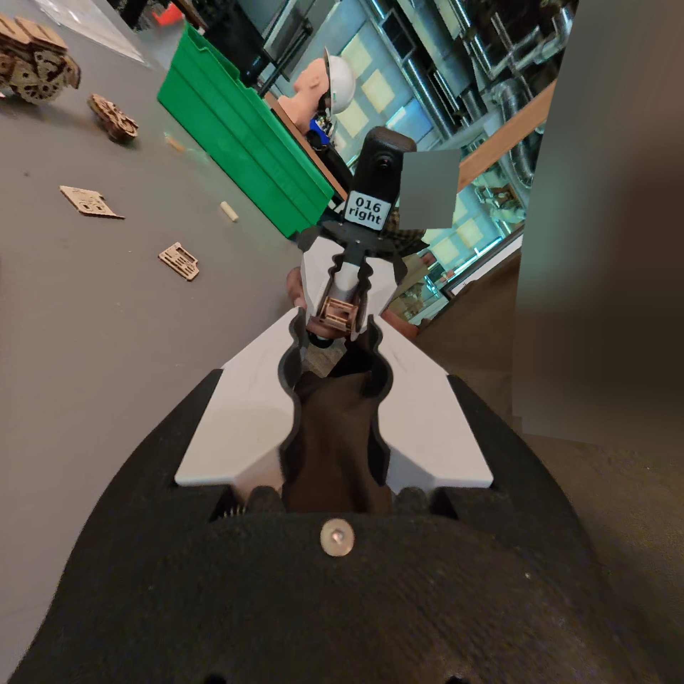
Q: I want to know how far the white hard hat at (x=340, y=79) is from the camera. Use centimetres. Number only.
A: 143.0
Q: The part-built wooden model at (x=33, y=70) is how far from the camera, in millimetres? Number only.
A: 198
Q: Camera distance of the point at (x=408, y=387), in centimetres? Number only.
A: 8.8
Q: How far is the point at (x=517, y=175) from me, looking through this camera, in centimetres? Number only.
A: 346.6
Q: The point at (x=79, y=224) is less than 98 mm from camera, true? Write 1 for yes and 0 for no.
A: 0
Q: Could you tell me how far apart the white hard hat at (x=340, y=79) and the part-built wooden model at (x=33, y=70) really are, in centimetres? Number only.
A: 167.7
